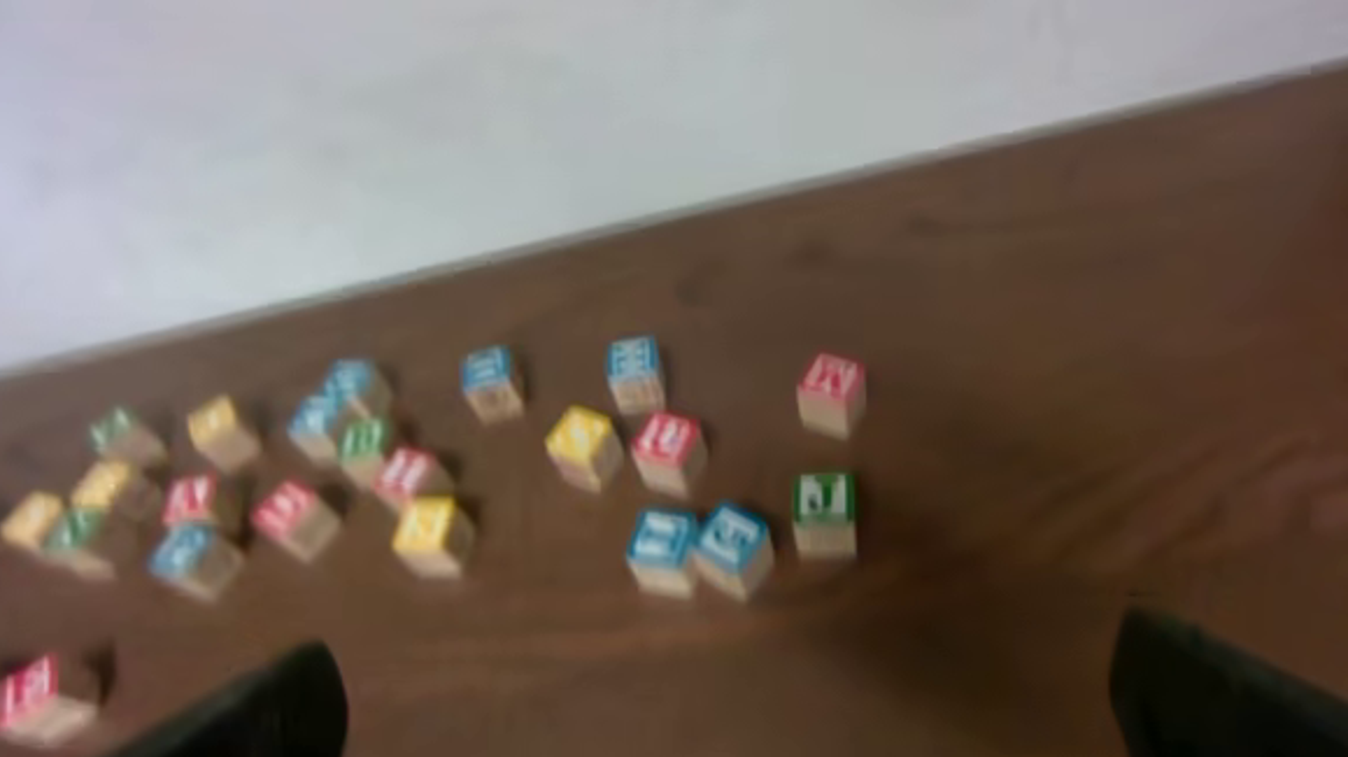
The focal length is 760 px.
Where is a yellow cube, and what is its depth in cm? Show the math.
Location: (33, 515)
Opposite edges: (18, 544), (44, 495)
Span in pixels = √((44 − 18)² + (544 − 495)²) = 55 px
Real span ≈ 3.3 cm
Distance from the camera = focal length × real span / span in pixels = 760 × 3.3 / 55 = 45.6 cm
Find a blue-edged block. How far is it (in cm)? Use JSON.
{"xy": [634, 352], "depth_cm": 46.3}
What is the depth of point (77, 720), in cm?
41.0
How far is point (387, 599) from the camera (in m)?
0.426
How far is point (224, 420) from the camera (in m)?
0.498
